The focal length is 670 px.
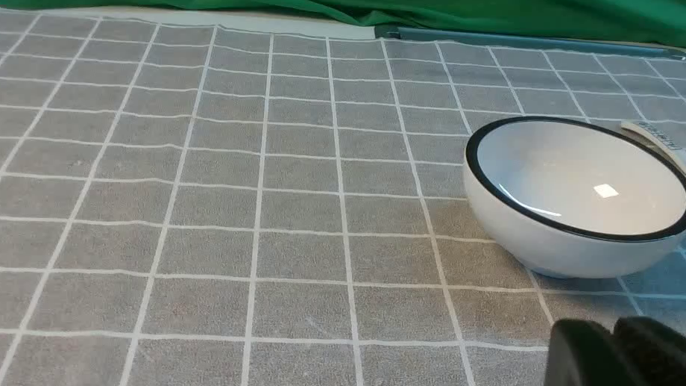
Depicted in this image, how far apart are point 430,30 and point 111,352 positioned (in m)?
0.43

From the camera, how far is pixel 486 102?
1.694 feet

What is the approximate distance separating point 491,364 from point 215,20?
0.40 meters

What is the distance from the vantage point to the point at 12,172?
39.1cm

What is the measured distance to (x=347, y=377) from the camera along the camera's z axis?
29.6cm

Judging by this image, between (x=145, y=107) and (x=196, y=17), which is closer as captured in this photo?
(x=145, y=107)

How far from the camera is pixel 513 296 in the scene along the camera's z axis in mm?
346

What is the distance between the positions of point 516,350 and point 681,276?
0.397 ft

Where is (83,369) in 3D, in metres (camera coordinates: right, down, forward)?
(-0.110, 0.075, 0.286)

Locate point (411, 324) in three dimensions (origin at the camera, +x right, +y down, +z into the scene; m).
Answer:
(0.033, 0.063, 0.324)

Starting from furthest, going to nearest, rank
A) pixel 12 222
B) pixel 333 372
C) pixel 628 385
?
pixel 12 222 > pixel 333 372 > pixel 628 385

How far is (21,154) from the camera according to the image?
0.41 m

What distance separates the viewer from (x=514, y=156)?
1.246 ft

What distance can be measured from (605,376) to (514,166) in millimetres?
293

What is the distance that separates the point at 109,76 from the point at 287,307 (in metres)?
0.26

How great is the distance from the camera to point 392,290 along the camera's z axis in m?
0.34

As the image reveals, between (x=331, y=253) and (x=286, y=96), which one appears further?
(x=286, y=96)

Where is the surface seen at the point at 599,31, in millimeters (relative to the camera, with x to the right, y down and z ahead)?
(243, -152, 640)

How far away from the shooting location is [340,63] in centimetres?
54.7

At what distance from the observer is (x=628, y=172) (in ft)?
1.20

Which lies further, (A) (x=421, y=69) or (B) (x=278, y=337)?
(A) (x=421, y=69)

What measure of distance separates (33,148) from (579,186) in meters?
0.32

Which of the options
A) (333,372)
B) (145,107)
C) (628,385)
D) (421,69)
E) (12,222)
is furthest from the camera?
(421,69)
